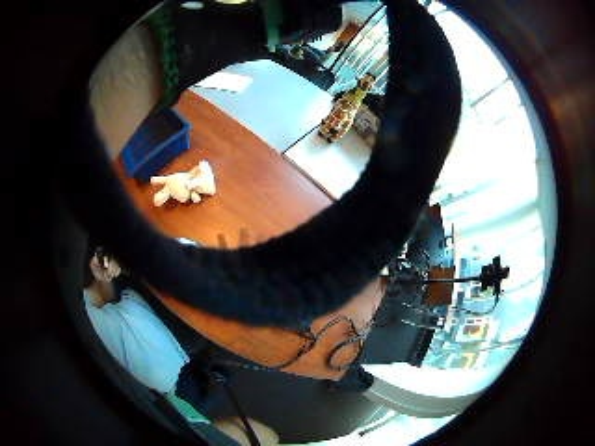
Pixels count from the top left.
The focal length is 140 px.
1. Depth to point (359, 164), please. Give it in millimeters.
approximately 672 millimeters
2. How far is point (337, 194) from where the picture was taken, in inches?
approximately 22.0 inches
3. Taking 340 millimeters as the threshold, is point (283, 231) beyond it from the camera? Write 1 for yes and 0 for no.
1
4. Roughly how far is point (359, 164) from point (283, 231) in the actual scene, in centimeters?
approximately 51.9 centimeters
